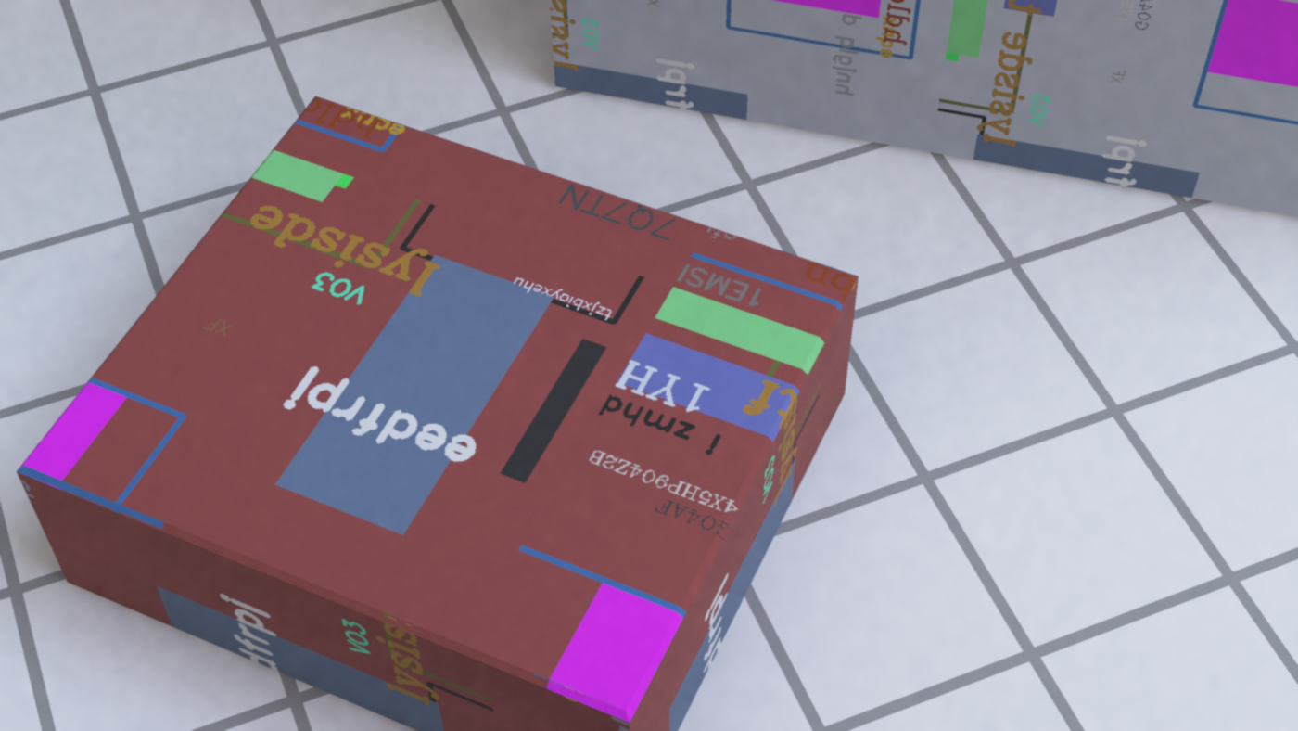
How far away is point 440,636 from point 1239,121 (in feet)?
0.476

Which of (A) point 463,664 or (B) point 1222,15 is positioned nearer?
(A) point 463,664

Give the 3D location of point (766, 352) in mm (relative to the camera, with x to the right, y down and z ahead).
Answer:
(15, -2, 251)

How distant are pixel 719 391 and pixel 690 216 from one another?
0.062m

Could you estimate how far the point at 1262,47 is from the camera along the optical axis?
0.277 meters

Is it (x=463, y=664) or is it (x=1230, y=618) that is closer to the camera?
(x=463, y=664)

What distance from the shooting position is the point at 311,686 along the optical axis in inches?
9.91

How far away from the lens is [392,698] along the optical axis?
243 mm

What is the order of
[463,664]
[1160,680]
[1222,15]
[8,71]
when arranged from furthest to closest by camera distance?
[8,71]
[1222,15]
[1160,680]
[463,664]

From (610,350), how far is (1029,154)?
0.293 ft

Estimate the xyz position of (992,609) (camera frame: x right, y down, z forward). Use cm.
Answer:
(4.6, 3.2, 25.9)

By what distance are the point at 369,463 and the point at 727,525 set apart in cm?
4.5

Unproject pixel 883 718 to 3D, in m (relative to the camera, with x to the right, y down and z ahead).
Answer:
(0.030, 0.045, 0.249)

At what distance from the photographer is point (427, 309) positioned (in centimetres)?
25.6

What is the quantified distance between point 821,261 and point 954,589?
0.060 metres

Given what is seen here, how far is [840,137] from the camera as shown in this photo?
31.3 cm

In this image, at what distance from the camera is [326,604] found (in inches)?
9.09

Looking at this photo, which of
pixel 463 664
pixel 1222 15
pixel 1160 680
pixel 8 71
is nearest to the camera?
pixel 463 664

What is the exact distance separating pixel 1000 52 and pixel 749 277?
0.061 metres

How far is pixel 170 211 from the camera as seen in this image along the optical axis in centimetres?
30.4

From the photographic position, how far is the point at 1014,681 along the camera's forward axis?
25.2 cm

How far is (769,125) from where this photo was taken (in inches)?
12.40

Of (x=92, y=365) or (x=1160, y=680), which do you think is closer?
(x=1160, y=680)
